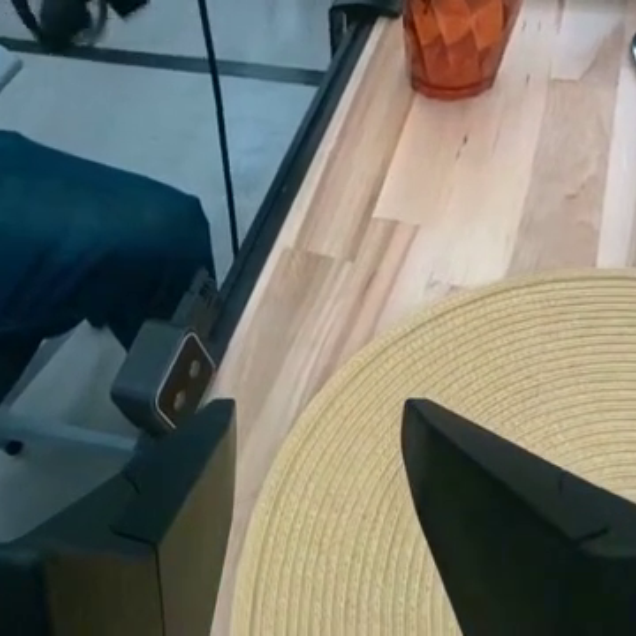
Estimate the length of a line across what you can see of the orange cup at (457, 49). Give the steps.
Physical size: about 6.3 cm
Opposite edges: (407, 49), (504, 49)
Size in the image = 504 - 407 = 97 px
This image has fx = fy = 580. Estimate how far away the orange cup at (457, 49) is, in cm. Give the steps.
Distance from the camera = focal length * physical size / size in the image = 580 * 6.3 / 97 = 37.7 cm
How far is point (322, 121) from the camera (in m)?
0.42
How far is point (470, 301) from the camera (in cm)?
31.7
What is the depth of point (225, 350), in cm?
32.9
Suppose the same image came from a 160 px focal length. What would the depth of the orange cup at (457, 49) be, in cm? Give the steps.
Distance from the camera = focal length * physical size / size in the image = 160 * 6.3 / 97 = 10.4 cm
